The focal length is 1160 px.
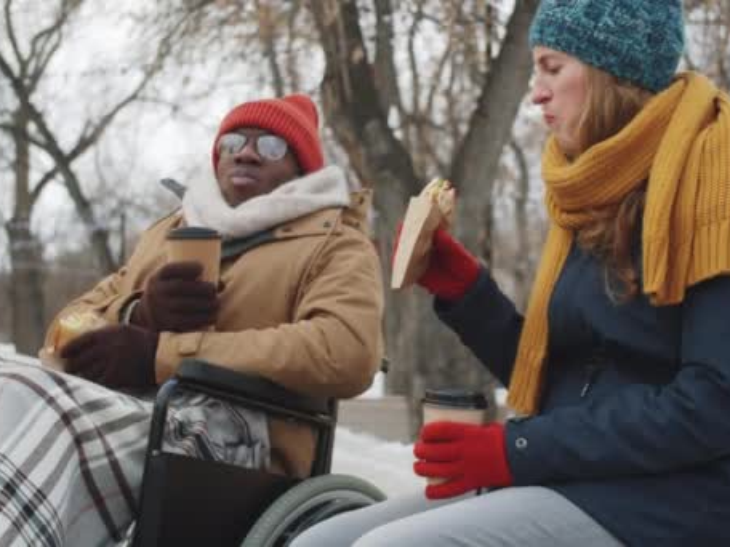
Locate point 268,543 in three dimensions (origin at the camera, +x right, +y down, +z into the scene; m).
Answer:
(-0.21, 0.59, 2.57)

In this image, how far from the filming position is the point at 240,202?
132 inches

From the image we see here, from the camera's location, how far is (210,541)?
8.49ft

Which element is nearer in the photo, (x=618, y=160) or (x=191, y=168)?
(x=618, y=160)

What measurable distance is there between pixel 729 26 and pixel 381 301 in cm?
496

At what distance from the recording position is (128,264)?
3.51 metres

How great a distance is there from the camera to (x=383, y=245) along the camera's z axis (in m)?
10.3

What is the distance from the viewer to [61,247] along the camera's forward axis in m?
28.1

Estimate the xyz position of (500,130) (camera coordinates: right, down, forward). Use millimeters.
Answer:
(883, -936, 7548)

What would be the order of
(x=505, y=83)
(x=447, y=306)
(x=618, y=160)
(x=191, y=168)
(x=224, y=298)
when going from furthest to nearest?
1. (x=191, y=168)
2. (x=505, y=83)
3. (x=224, y=298)
4. (x=447, y=306)
5. (x=618, y=160)

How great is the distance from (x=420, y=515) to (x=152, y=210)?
77.3 ft

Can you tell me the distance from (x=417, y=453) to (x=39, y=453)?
34.8 inches

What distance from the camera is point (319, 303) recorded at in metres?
2.98

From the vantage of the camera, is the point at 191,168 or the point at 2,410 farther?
the point at 191,168

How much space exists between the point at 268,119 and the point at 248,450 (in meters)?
1.09

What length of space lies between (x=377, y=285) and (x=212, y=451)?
2.34 feet

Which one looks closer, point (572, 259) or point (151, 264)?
point (572, 259)

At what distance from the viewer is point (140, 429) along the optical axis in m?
2.61

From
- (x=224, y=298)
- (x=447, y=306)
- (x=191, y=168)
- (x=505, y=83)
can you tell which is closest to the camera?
(x=447, y=306)

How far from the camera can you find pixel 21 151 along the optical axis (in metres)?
19.8

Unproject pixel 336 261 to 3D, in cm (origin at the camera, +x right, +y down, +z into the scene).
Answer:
(-7, -3, 311)

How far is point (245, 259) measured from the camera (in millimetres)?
3174

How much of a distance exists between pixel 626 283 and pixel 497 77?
18.9 ft
